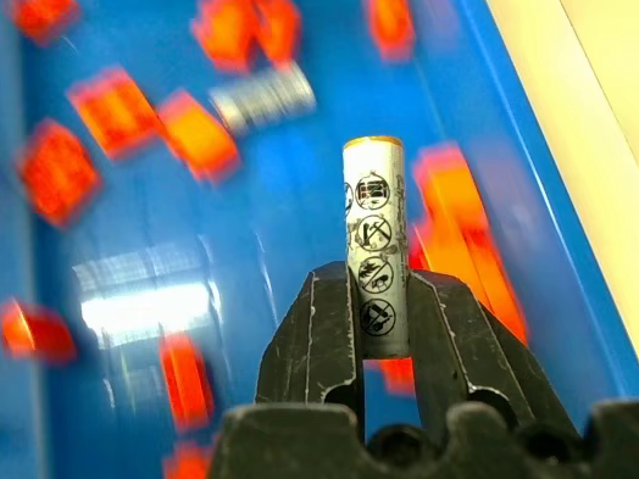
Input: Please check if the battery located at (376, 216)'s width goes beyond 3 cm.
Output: no
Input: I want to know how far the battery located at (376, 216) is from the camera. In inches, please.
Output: roughly 4.2 in
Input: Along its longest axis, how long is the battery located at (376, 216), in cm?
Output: roughly 5.0 cm
